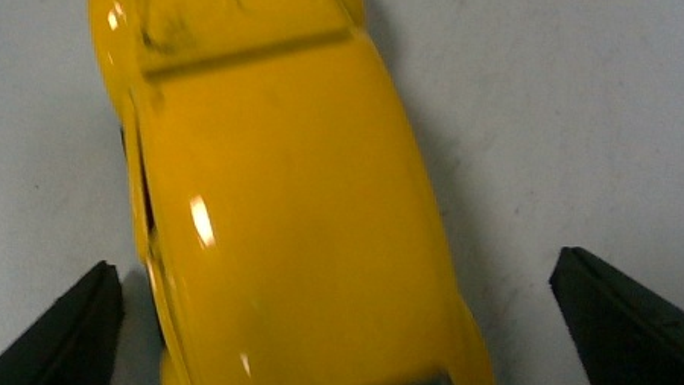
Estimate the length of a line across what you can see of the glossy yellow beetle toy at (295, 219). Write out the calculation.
True size ≈ 4.4 cm
Edges: (137, 251), (434, 193)
Size in the image = √((434 − 137)² + (251 − 193)²) = 303 px
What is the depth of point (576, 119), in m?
0.125
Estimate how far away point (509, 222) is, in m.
0.117
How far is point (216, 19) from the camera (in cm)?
9.2
